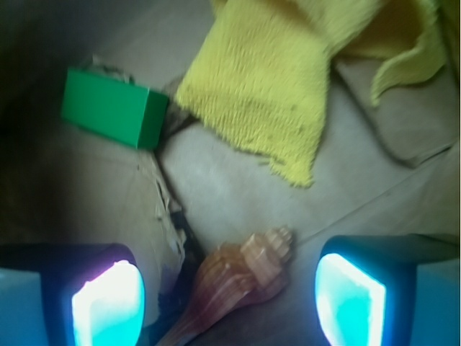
In a mirror-image copy of this photo, is the orange-brown spiral shell to the right or left of the green rectangular block @ (115, 107)?
Answer:
Left
In a left-right flipped copy of this picture, which side would the orange-brown spiral shell be on relative to the green rectangular block @ (115, 107), left or right?
Answer:
Left
